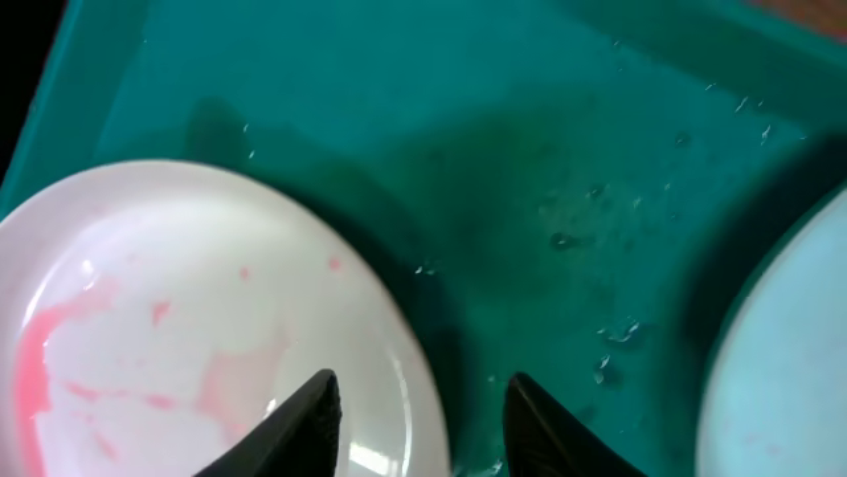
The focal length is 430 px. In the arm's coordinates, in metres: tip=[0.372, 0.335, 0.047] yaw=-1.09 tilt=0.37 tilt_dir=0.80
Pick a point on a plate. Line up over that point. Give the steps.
Plate: at (189, 293)
Where the gripper would land: (438, 329)
Gap right in the picture ≈ -0.088 m
Gap up in the picture ≈ 0.010 m
Picture right, in the arm's axes = (cos(yaw), sin(yaw)) = (cos(-1.09), sin(-1.09)) = (0.462, -0.887)
Picture up, in the arm's axes = (-sin(yaw), cos(yaw)) = (0.887, 0.462)
Move = gap right * picture right + gap up * picture up = -0.088 * (0.462, -0.887) + 0.010 * (0.887, 0.462) = (-0.032, 0.083) m
Target = tip + move = (0.372, 0.335) + (-0.032, 0.083) = (0.340, 0.418) m
Length of the move = sqrt((-0.032)^2 + 0.083^2) = 0.089 m
Lined up to begin with (within 0.02 m)? 0.089 >= 0.02, so no
